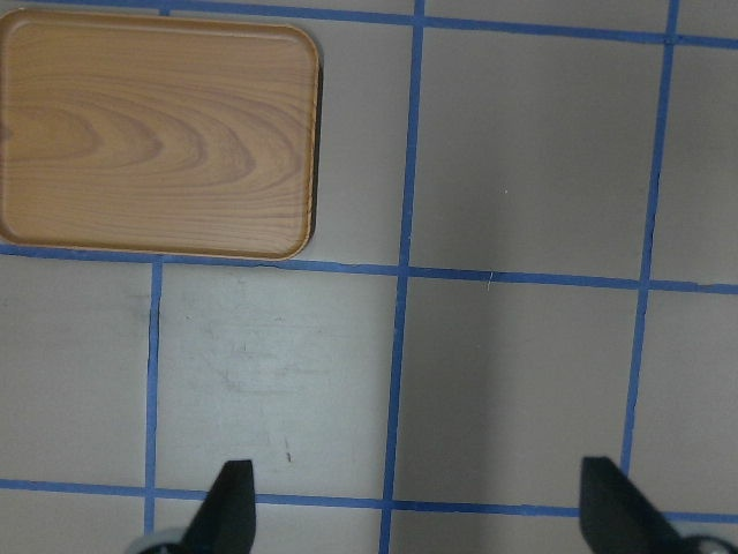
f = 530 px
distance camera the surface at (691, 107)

Roughly 20.5 inches.

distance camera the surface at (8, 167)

Roughly 20.2 inches.

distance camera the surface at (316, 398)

Roughly 21.1 inches.

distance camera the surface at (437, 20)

Roughly 20.1 inches.

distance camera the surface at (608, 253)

Roughly 20.9 inches.

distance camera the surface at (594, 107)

Roughly 20.4 inches.

